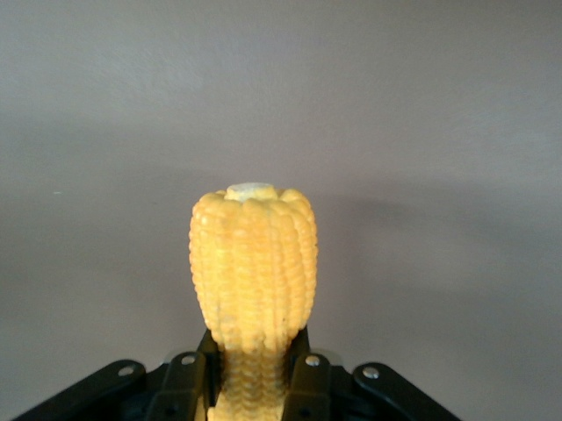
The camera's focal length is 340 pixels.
Input: what is distance of the spot at 22,225 to the camera
Output: 0.277 meters.
Input: what is distance of the spot at 458,73 to the camera
Output: 0.217 meters.
Input: what is distance of the spot at 77,279 to the camera
Output: 0.282 meters.
Input: what is distance of the spot at 280,37 to the camera
Output: 0.224 meters.
Input: what is distance of the spot at 323,331 to the camera
Output: 0.268 meters.
Input: what is distance of the spot at 20,126 to the camera
Output: 0.258 meters.
Input: depth from camera for the spot at 507,139
Output: 0.223 meters.
